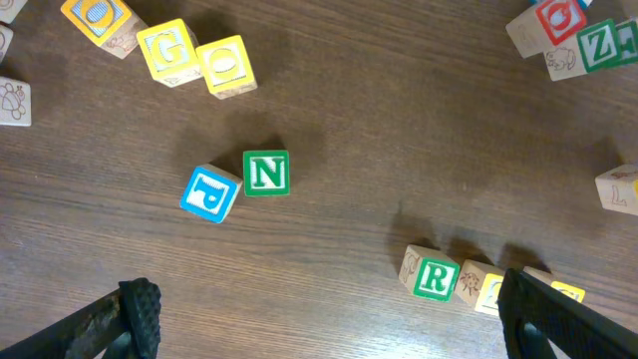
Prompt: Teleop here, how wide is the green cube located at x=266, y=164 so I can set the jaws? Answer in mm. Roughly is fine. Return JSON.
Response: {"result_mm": 30}

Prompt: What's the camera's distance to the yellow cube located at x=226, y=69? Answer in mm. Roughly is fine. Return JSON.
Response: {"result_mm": 207}

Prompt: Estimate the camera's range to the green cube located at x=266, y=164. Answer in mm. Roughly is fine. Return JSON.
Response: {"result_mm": 216}

